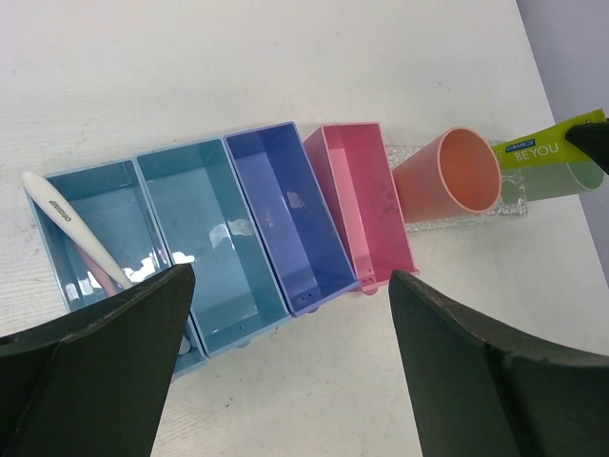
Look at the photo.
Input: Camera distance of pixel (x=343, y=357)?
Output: 0.413 m
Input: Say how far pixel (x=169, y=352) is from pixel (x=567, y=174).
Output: 0.488 m
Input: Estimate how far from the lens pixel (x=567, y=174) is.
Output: 0.438 m
